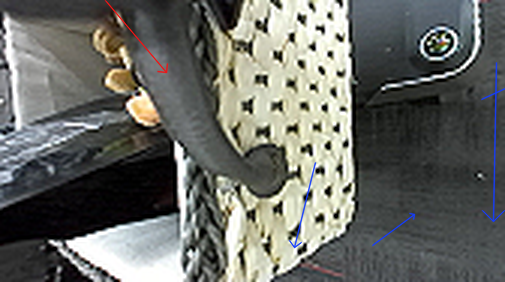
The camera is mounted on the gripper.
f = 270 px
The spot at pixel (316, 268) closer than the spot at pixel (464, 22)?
no
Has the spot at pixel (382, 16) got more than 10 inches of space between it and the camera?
yes
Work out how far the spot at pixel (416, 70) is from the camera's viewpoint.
~19.0 inches
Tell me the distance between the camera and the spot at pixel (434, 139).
~27.7 inches
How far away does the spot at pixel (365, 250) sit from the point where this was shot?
~32.0 inches
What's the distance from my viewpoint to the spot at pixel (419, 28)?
~18.4 inches
